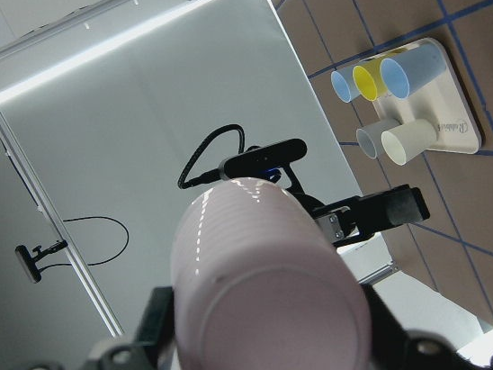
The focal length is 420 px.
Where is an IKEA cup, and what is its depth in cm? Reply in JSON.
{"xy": [414, 67], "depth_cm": 68.2}
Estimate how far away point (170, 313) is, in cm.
13.9
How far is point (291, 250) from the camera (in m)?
0.120
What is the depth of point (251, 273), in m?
0.117
